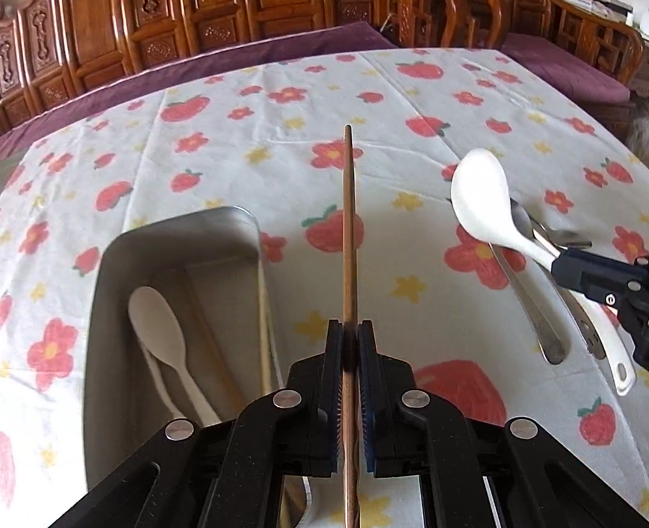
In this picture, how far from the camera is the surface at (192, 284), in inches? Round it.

It's 10 in away.

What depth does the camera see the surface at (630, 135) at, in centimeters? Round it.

Roughly 105 cm from the viewpoint.

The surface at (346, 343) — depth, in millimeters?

Somewhere near 113 mm.

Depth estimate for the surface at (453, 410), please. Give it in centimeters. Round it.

I'd say 7 cm.

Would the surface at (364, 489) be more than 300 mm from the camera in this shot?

No

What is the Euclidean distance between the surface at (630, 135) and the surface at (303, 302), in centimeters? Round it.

174 cm

